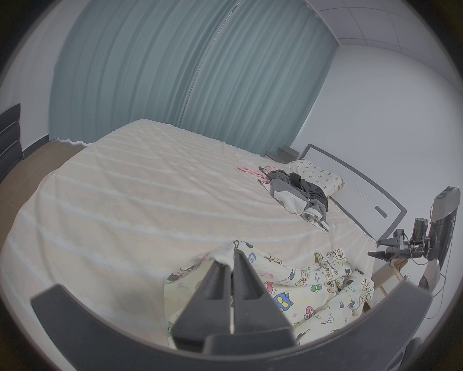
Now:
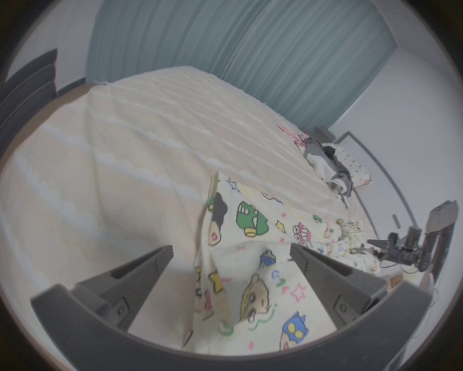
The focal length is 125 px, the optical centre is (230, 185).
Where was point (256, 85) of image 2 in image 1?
[213, 125]
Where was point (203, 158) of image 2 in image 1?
[152, 274]
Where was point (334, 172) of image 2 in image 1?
[305, 202]
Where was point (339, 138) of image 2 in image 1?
[302, 153]
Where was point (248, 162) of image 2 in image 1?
[203, 253]
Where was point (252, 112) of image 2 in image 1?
[208, 164]
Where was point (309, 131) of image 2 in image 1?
[273, 154]
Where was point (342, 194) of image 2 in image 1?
[319, 221]
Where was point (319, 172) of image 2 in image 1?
[290, 208]
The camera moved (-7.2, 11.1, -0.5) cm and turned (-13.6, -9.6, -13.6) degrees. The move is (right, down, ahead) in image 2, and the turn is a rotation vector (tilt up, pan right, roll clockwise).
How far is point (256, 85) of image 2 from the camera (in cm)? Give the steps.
Match in image 1: (213, 125)
Lens distortion: too large to triangulate
Depth ≈ 112.3 cm
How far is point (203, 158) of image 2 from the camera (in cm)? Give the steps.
Match in image 1: (152, 274)
Lens distortion: too large to triangulate
Depth ≈ 19.7 cm
